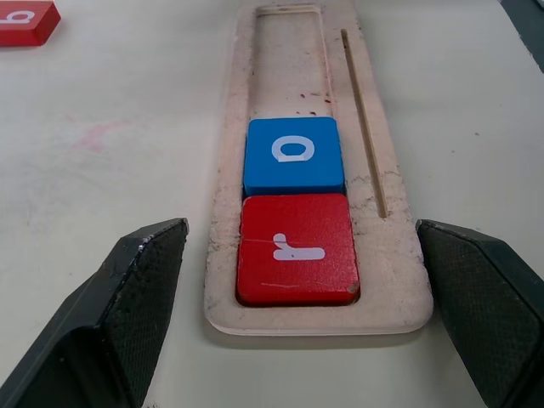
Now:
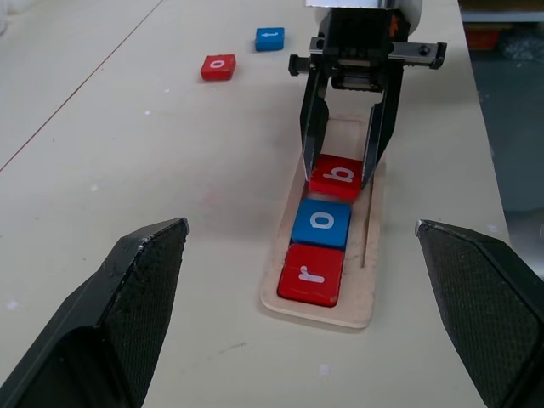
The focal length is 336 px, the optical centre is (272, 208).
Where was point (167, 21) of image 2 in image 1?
out of view
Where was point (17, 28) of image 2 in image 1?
out of view
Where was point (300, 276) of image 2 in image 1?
[276, 255]
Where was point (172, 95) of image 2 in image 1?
out of view
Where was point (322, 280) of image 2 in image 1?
[321, 253]
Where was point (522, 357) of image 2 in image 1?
on the gripper
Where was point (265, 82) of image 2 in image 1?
out of view
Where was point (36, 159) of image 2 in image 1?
out of view
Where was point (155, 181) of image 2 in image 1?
out of view
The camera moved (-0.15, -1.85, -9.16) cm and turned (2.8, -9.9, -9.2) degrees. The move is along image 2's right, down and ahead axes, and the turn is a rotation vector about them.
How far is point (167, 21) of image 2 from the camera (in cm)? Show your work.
In image 1: out of view, so can't triangulate
Depth by eye ≈ 39.3 cm
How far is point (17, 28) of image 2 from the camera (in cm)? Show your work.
In image 1: out of view, so can't triangulate
Depth by eye ≈ 41.4 cm
